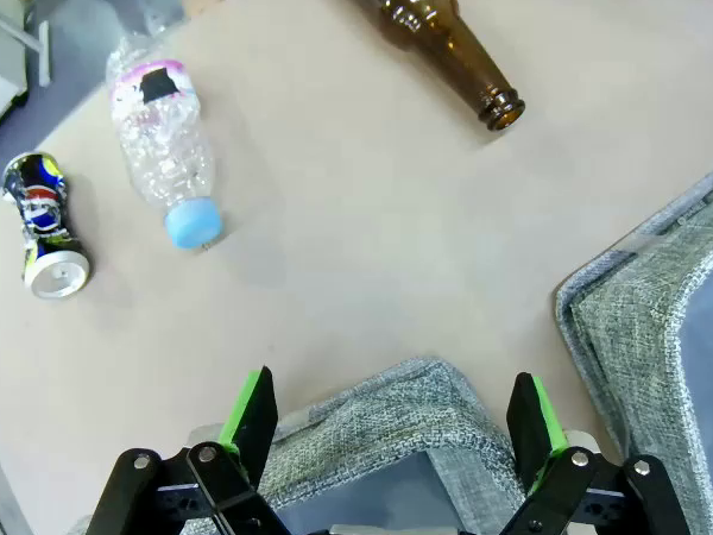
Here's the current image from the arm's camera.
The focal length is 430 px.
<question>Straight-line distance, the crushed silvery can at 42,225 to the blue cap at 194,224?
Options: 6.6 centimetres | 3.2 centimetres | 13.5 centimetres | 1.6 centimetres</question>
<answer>13.5 centimetres</answer>
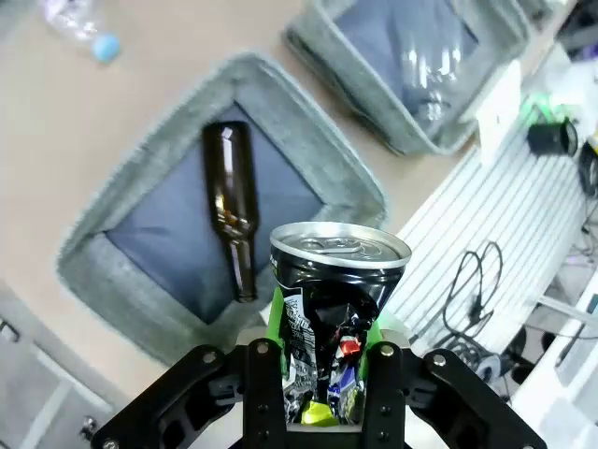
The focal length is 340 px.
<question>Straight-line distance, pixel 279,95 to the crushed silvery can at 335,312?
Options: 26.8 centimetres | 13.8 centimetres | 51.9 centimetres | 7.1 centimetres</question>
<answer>26.8 centimetres</answer>
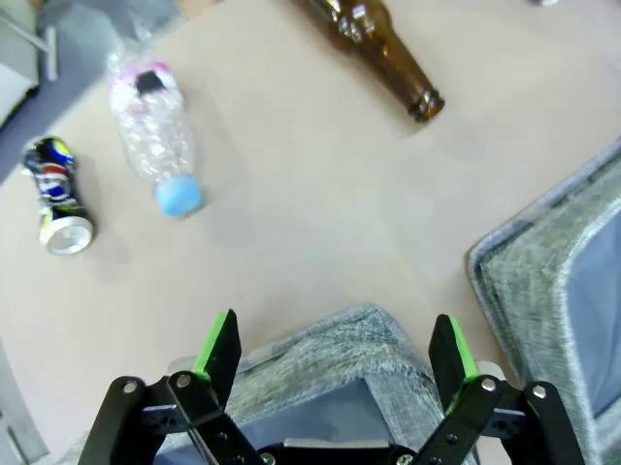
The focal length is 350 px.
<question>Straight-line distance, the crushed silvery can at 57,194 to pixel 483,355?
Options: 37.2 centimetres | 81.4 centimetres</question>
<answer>37.2 centimetres</answer>
